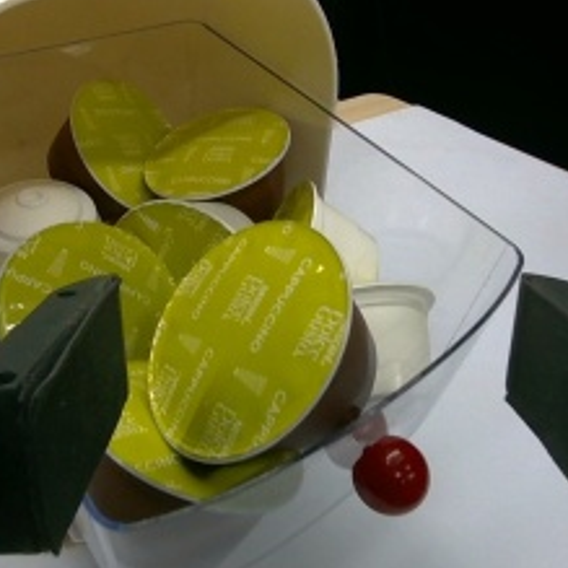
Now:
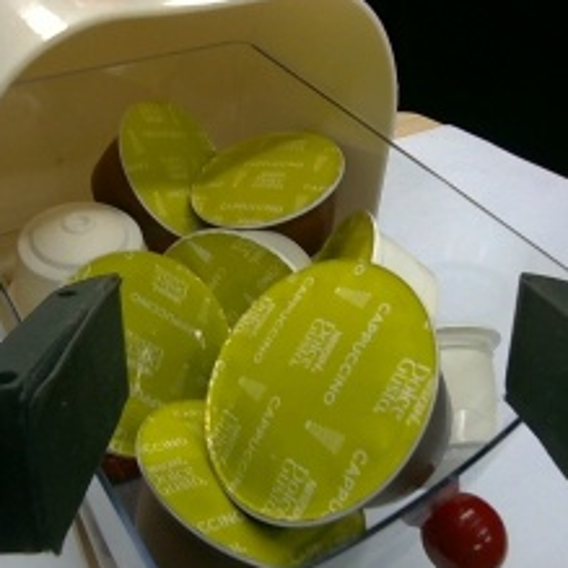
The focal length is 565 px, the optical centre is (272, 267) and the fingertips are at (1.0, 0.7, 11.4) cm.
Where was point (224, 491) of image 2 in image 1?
[162, 437]
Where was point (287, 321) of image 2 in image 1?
[222, 280]
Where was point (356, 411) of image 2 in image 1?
[278, 356]
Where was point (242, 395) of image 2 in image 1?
[181, 350]
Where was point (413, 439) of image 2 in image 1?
[326, 377]
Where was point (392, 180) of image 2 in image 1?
[338, 152]
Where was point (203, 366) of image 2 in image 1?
[151, 329]
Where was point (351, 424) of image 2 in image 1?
[273, 367]
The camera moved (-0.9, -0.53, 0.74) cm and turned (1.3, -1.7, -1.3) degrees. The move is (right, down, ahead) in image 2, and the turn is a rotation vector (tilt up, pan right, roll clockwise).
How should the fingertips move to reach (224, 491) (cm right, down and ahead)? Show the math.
Same point in image 1: (162, 437)
Lens distortion: small
Corrected for the turn = (162, 437) rotated by (-1.3, 1.7, 1.3) degrees = (175, 448)
Disparity in x = 175 - 224 = -49 px
Pixels from centre = 175 - 272 = -97 px
Depth = (focal length * move right - pixels from centre * move ahead) / disparity = (565 * (-0.9) - (-97) * 0.74) / (-49) = (-508.5 - (-71.78)) / (-49) = -436.72 / (-49) = 8.9 cm
Right of the camera = (x - centre x) * depth / focal length = (224 - 272) * 8.9 / 565 = -0.8 cm
Down from the camera = (y - centre y) * depth / focal length = (491 - 267) * 8.9 / 565 = 3.5 cm
From the fingertips = (right, down, depth) - fingertips = (-0.8, 3.5, 8.9) - (1.0, 0.7, 11.4) = (-1.8, 2.8, -2.5) cm
Would closing now pinch that exact spot? no
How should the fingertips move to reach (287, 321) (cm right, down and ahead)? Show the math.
Same point in image 1: (222, 280)
Lens distortion: small
Corrected for the turn = (222, 280) rotated by (-1.3, 1.7, 1.3) degrees = (238, 292)
Disparity in x = 238 - 287 = -49 px
Pixels from centre = 238 - 272 = -34 px
Depth = (focal length * move right - pixels from centre * move ahead) / disparity = (565 * (-0.9) - (-34) * 0.74) / (-49) = (-508.5 - (-25.16)) / (-49) = -483.34 / (-49) = 9.9 cm
Right of the camera = (x - centre x) * depth / focal length = (287 - 272) * 9.9 / 565 = 0.3 cm
Down from the camera = (y - centre y) * depth / focal length = (321 - 267) * 9.9 / 565 = 0.9 cm
From the fingertips = (right, down, depth) - fingertips = (0.3, 0.9, 9.9) - (1.0, 0.7, 11.4) = (-0.7, 0.2, -1.5) cm
Would closing now pinch that exact spot? yes
